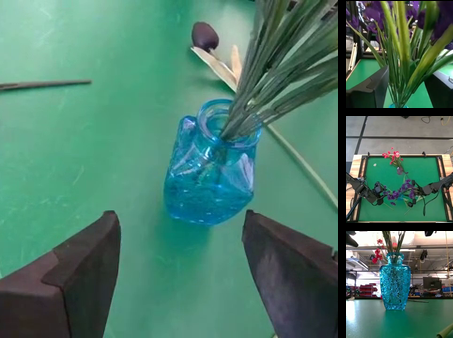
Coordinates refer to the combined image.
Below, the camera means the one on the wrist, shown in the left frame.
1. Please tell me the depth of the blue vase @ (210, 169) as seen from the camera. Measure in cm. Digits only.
21.7
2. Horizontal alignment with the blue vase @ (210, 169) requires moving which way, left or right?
right
